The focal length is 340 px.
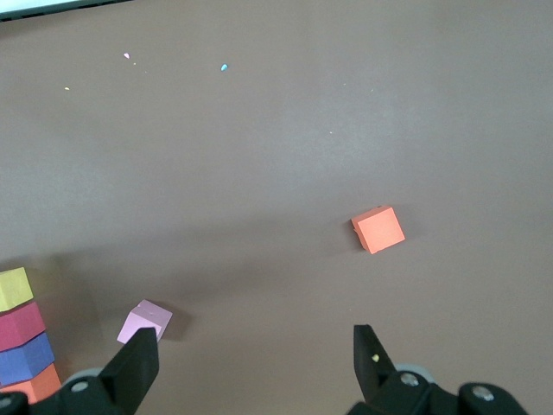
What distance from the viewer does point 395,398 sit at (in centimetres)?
9.6

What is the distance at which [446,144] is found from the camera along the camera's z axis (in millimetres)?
589

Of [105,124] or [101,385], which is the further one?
[105,124]

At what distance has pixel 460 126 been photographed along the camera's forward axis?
58.5cm

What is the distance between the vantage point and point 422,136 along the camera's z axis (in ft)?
1.934

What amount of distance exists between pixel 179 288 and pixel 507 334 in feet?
2.043

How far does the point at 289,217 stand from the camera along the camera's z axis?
0.612m

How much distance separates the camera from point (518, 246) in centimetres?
60.3

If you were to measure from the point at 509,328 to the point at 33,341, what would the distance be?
0.886 meters

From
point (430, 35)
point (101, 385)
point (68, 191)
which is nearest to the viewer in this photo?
point (101, 385)

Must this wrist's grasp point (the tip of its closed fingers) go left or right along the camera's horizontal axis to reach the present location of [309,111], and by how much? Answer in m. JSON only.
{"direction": "right", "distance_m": 0.066}

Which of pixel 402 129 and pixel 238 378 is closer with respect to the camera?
pixel 402 129

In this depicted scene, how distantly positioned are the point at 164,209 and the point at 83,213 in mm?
156

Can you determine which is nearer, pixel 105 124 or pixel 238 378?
pixel 105 124

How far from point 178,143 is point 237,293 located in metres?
0.297

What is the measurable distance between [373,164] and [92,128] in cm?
51.6

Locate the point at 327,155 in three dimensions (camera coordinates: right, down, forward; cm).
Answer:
(8.8, -9.6, 59.9)

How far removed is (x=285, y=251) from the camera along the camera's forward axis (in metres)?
0.619

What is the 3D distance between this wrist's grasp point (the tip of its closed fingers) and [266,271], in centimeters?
46.3

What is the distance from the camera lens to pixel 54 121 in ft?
1.998

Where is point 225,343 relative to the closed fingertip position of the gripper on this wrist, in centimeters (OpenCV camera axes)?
(-9.2, 19.9, 47.6)

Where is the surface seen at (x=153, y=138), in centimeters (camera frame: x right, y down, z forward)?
(-22.7, -12.7, 60.6)

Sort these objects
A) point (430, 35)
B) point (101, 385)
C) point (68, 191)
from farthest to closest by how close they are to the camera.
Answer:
point (68, 191) → point (430, 35) → point (101, 385)

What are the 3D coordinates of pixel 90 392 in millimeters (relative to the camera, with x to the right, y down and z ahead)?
(-57, 55, 100)

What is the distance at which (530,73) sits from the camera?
57.2 centimetres

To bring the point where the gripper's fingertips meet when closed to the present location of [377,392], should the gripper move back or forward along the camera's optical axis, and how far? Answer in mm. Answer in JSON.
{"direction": "back", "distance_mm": 57}

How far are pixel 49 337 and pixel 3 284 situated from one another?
0.469ft
